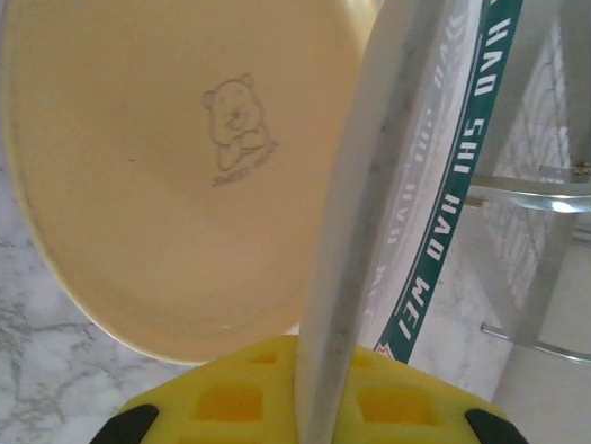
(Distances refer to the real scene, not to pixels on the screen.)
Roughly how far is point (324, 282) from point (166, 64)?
13.4 cm

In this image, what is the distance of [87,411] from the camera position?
0.186 metres

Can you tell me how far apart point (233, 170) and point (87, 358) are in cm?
10.0

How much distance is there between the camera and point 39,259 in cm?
16.0

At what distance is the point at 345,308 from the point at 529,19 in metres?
0.383

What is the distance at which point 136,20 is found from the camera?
0.505 ft

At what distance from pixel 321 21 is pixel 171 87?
8.8 centimetres

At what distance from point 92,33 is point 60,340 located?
114mm

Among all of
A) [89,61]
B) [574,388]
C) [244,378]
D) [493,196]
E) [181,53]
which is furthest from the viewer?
[574,388]

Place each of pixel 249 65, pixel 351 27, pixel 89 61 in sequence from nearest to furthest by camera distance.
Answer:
1. pixel 89 61
2. pixel 249 65
3. pixel 351 27

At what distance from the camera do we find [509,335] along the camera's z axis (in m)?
0.537

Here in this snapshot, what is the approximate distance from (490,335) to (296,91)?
0.563m

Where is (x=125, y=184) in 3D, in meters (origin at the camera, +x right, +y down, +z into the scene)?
(-0.062, -0.014, 0.162)

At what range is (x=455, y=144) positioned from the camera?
0.604ft

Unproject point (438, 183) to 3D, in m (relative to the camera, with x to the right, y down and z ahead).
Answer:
(0.060, -0.016, 0.184)

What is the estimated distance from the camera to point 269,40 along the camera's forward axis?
200mm

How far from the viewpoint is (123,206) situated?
0.535 ft

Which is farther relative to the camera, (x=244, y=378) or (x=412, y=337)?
(x=412, y=337)

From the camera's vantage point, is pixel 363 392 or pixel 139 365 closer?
pixel 363 392

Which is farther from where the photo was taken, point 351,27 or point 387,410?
point 351,27

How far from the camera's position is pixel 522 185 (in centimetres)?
26.4

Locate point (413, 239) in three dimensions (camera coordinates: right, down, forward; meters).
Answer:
(0.049, 0.007, 0.181)

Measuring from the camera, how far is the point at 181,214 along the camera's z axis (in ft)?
0.604
